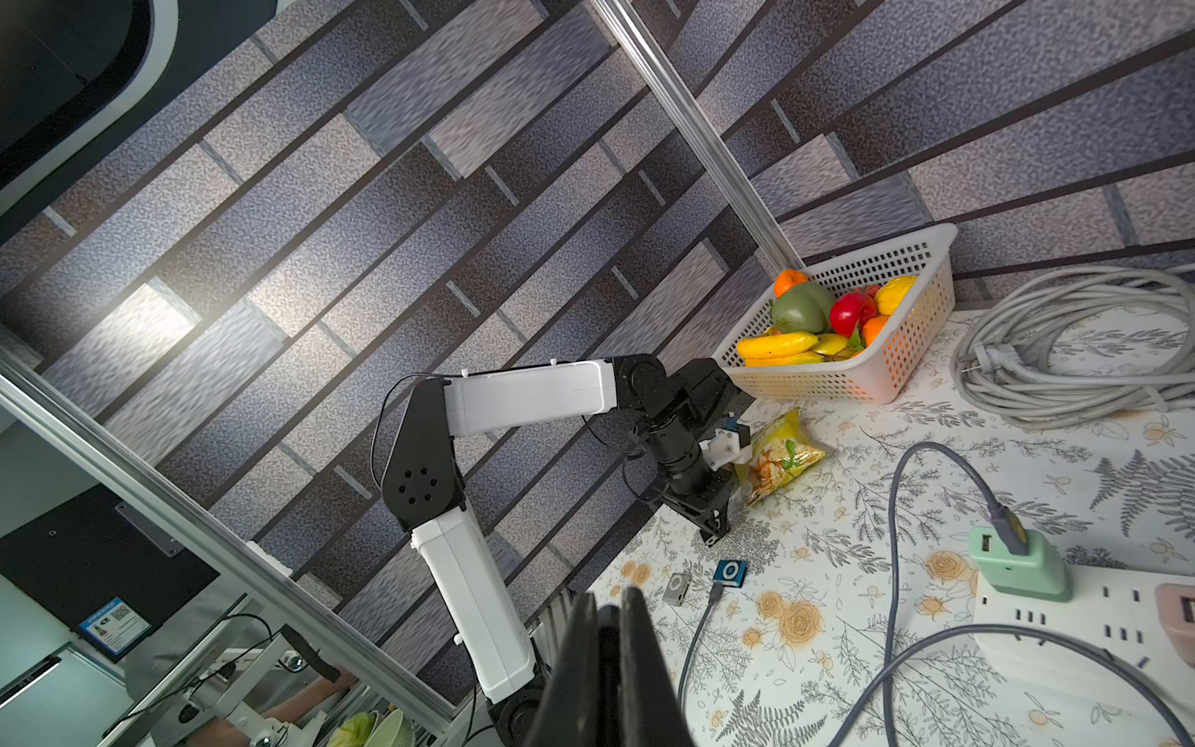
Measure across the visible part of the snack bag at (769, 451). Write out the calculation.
Physical span ≈ 7.8 cm
Endpoints: (758, 434), (789, 482)
Apparent span = √((789 − 758)² + (482 − 434)²) = 57 px
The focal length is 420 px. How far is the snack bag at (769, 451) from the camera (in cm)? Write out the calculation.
Distance from the camera = focal length × physical span / apparent span = 420 × 7.8 / 57 = 57.5 cm
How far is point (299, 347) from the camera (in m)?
0.654
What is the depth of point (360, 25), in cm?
64.2
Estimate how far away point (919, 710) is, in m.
0.319
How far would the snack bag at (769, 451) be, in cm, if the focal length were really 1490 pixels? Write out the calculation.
Distance from the camera = focal length × physical span / apparent span = 1490 × 7.8 / 57 = 203.9 cm
